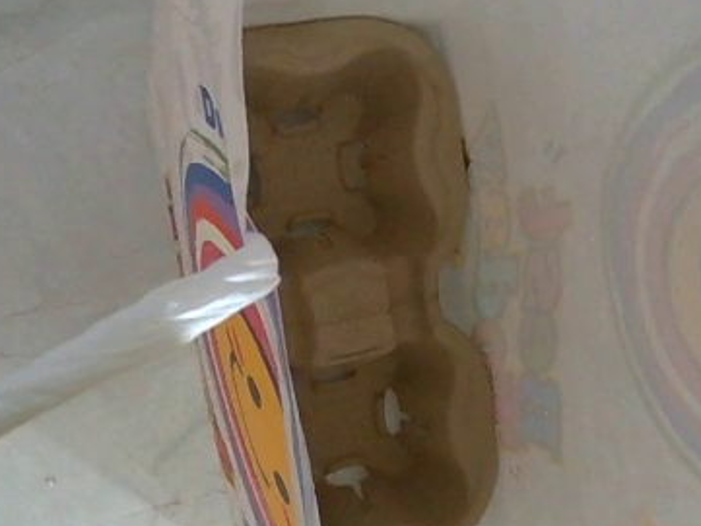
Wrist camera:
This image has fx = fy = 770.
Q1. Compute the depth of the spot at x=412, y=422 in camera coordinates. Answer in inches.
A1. Depth: 11.6 inches.

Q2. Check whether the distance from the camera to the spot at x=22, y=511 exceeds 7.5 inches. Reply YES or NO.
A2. YES.

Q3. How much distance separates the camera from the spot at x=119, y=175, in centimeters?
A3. Close to 32.0 centimeters.

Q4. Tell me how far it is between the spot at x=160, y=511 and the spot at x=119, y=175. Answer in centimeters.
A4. 14.6 centimeters or so.

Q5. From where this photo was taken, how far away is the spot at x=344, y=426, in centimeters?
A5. Its depth is about 30.0 centimeters.

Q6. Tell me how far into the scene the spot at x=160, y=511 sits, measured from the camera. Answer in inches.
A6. 12.6 inches, roughly.

